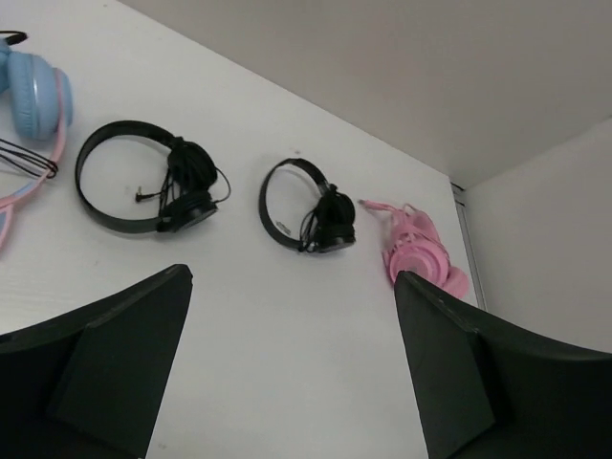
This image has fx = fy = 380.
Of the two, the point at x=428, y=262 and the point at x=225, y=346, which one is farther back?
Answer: The point at x=428, y=262.
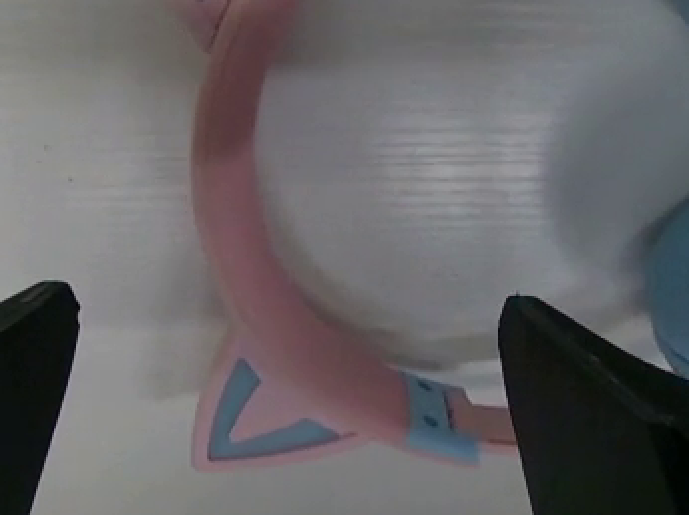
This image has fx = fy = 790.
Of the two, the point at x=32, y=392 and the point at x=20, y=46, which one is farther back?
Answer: The point at x=20, y=46.
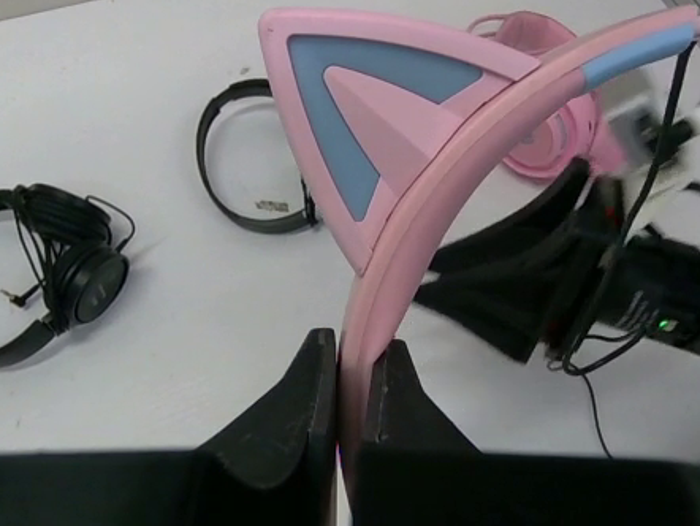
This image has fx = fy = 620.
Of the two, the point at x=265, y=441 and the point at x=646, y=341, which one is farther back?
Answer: The point at x=646, y=341.
